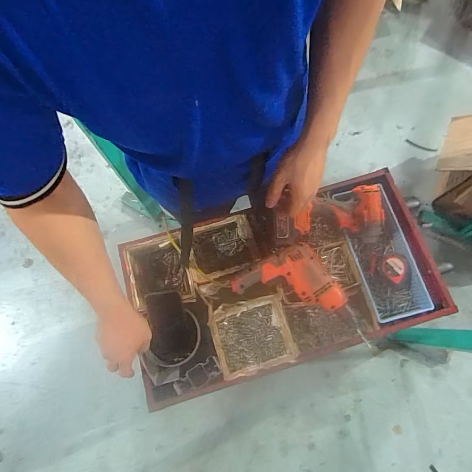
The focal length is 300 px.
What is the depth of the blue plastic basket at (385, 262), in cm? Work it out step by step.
Edges: (376, 184), (430, 311)
Real span ~ 31.8 cm
Span in pixels = sqrt((430 - 376)**2 + (311 - 184)**2) = 138 px
Depth = focal length * real span / span in pixels = 300 * 31.8 / 138 = 69.1 cm
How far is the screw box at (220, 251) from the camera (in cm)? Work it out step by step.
Edges: (190, 266), (256, 244)
Real span ~ 15.9 cm
Span in pixels = sqrt((256 - 190)**2 + (266 - 244)**2) = 70 px
Depth = focal length * real span / span in pixels = 300 * 15.9 / 70 = 68.1 cm
